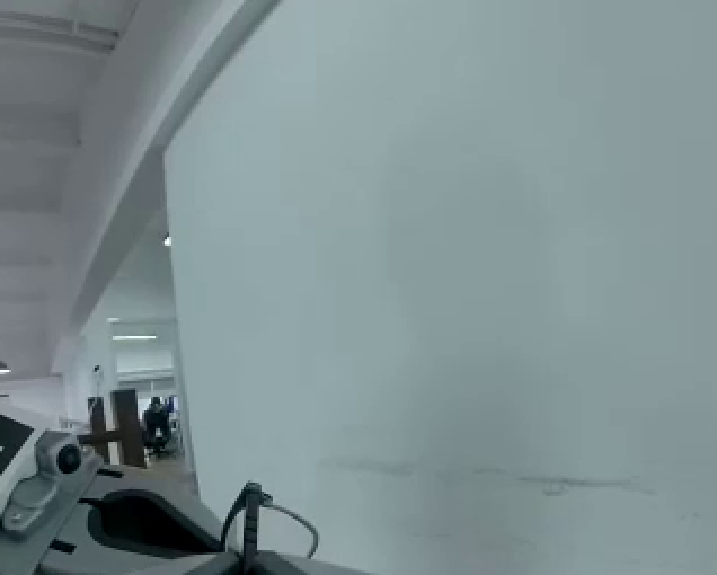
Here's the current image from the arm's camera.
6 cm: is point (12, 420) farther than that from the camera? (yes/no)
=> yes
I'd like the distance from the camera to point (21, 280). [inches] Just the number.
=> 137.2
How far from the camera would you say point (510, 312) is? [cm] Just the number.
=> 44.3
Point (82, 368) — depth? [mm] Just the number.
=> 3470
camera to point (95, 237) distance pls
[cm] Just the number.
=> 175.4
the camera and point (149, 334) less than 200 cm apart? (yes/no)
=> no
